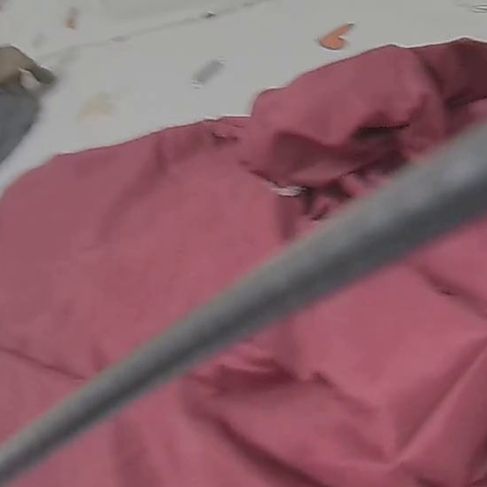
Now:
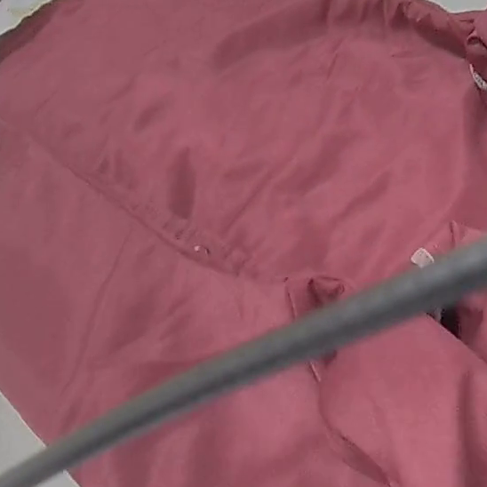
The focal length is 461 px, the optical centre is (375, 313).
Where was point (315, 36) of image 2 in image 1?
[163, 181]
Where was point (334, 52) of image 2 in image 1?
[178, 195]
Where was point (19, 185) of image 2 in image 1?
[0, 407]
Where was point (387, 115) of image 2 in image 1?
[223, 243]
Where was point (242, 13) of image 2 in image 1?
[105, 187]
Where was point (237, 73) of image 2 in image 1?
[116, 247]
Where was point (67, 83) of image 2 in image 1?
[6, 303]
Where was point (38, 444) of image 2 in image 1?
out of view
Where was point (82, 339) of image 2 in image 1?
out of view
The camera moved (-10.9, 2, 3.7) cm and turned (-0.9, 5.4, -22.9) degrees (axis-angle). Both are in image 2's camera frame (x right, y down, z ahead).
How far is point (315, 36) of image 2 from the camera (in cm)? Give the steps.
Same point in image 1: (163, 181)
Lens distortion: too large to triangulate
Depth by eye: about 30.1 cm
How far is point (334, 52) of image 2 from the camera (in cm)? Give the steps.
Same point in image 1: (178, 195)
Lens distortion: too large to triangulate
Depth by eye: about 29.1 cm
